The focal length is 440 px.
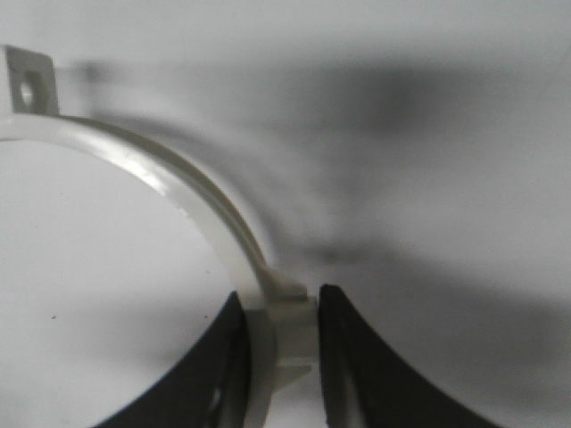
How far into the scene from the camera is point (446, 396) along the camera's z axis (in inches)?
2.66

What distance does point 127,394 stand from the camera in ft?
0.487

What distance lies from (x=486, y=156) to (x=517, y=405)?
0.279 ft

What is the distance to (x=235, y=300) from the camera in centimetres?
10.4

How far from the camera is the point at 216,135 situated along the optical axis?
0.133m

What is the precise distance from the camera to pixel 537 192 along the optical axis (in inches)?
5.36

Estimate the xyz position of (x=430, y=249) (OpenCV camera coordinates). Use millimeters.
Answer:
(47, 14, 139)

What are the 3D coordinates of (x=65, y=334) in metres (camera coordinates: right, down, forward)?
(-0.071, 0.043, 0.145)

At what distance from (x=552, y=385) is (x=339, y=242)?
87 millimetres

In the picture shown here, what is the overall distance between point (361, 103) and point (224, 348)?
0.082 meters

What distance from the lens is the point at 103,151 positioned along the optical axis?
0.098m

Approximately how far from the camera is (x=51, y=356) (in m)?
0.146

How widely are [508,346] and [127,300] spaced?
12.5 cm

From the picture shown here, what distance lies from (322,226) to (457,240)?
4.3 centimetres

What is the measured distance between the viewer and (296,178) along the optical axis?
135 millimetres

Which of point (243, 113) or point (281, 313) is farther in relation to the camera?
point (243, 113)

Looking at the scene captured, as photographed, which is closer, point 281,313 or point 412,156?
point 281,313

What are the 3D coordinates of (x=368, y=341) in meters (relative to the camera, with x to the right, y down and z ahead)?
(0.017, 0.027, 0.086)

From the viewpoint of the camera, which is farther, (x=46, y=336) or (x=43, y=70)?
(x=46, y=336)

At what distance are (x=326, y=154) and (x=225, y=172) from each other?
32mm

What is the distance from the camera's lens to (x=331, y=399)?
0.221 feet
